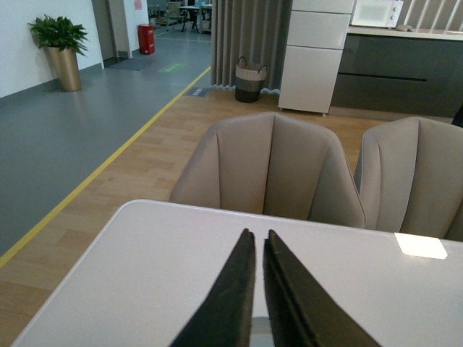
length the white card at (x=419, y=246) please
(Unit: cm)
9.8
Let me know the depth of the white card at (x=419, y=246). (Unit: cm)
61.9
